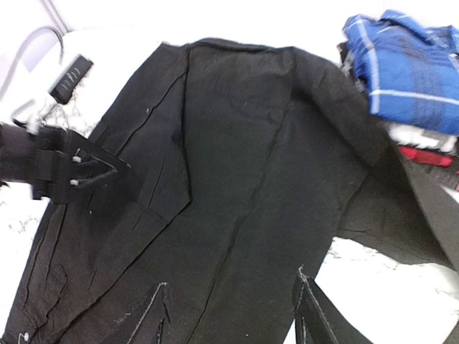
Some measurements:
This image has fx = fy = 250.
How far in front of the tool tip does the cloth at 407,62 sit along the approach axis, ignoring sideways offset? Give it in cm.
12.7

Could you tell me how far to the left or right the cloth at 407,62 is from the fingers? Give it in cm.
right 16.3

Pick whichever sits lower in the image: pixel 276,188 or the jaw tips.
the jaw tips

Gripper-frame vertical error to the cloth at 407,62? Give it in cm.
up 10.2

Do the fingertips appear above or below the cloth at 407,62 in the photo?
below

